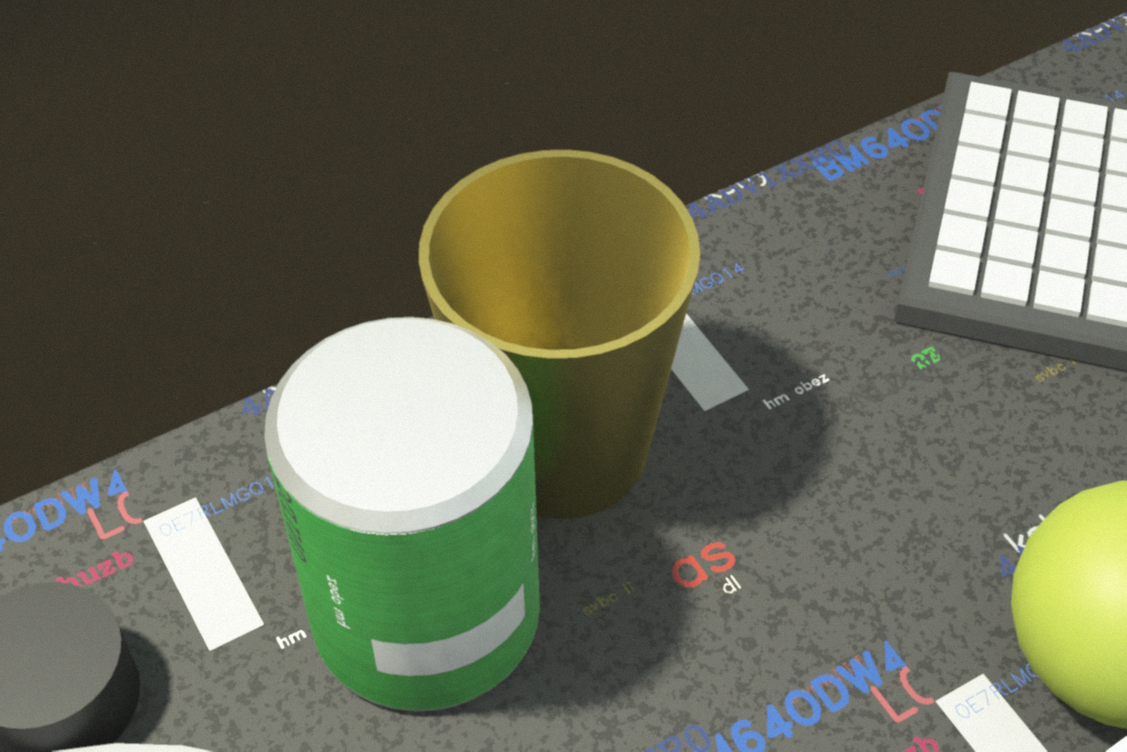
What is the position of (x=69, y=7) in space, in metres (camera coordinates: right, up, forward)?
(-0.191, 0.142, 0.651)

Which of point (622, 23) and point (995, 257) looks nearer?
point (995, 257)

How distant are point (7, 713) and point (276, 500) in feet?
0.389

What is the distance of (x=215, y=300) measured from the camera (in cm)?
80.7

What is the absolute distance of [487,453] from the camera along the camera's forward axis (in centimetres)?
45.4

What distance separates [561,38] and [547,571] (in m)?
0.334

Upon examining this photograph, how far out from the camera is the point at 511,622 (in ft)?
1.670

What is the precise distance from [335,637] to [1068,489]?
25.6 centimetres

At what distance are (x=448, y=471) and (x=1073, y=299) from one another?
0.272 metres

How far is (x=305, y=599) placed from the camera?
511 millimetres

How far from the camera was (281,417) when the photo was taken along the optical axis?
462 mm

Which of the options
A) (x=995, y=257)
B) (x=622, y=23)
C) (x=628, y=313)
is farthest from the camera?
(x=622, y=23)

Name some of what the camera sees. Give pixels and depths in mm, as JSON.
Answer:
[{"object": "can", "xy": [410, 508], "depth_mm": 443}]

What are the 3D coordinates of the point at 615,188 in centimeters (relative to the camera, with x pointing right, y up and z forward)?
(1.6, 6.0, 53.7)

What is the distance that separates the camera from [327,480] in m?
0.449

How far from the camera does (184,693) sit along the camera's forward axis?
0.532 meters

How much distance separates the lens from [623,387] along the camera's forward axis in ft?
1.662

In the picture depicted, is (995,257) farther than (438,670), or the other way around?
(995,257)
